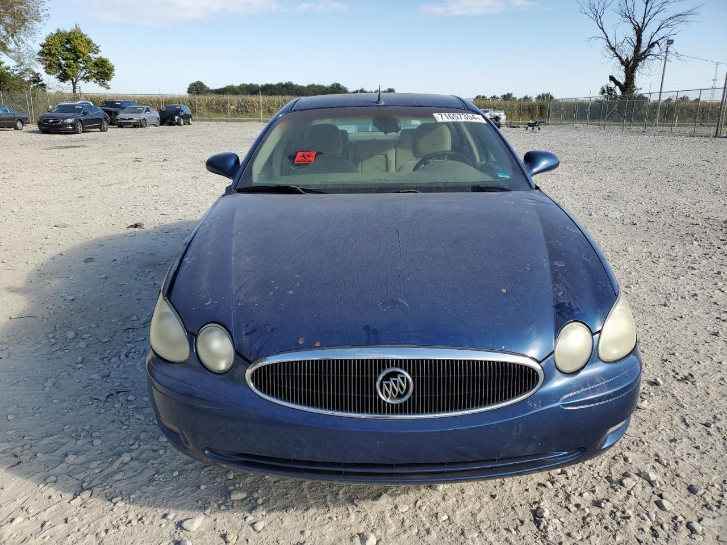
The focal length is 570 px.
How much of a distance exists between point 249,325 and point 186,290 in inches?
14.2

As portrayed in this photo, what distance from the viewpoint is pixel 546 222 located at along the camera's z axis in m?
2.68

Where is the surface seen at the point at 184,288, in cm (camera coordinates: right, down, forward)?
(-69, 6, 219)

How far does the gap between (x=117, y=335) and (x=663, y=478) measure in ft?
10.6

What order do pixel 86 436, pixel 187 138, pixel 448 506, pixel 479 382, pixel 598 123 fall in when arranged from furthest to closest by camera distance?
pixel 598 123 → pixel 187 138 → pixel 86 436 → pixel 448 506 → pixel 479 382

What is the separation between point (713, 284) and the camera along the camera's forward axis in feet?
15.1

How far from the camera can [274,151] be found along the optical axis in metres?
3.48

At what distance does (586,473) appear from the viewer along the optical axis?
7.85 feet

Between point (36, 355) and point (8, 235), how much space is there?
3.39m

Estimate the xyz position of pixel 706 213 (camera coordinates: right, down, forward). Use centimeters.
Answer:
(445, -76, 734)

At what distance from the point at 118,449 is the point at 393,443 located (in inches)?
55.9

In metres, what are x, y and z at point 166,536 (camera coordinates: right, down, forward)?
(-0.71, 0.96, 2.05)

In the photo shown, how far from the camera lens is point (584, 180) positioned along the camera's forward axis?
10.6 metres

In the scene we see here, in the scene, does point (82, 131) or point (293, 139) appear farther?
point (82, 131)

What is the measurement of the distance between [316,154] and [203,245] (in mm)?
1161

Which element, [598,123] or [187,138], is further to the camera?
[598,123]

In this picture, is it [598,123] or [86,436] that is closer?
[86,436]

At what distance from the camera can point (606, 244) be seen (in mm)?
5844

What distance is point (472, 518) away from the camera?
2148 millimetres

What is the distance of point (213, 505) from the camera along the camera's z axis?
2211 millimetres

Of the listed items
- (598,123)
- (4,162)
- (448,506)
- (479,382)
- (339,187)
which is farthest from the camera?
(598,123)

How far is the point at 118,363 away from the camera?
3.37 metres

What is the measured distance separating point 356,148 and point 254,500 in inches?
82.7
